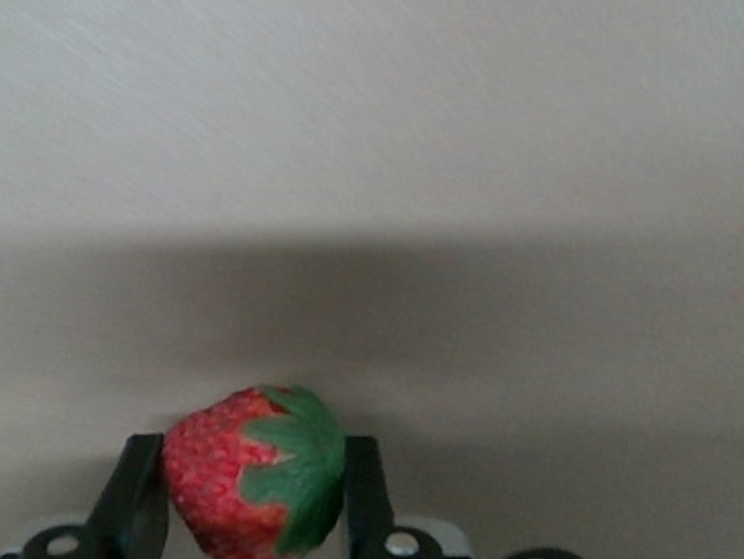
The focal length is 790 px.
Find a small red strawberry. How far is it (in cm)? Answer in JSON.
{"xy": [249, 462], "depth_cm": 13.7}
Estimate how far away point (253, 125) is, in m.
0.175
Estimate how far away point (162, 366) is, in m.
0.176
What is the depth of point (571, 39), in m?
0.179
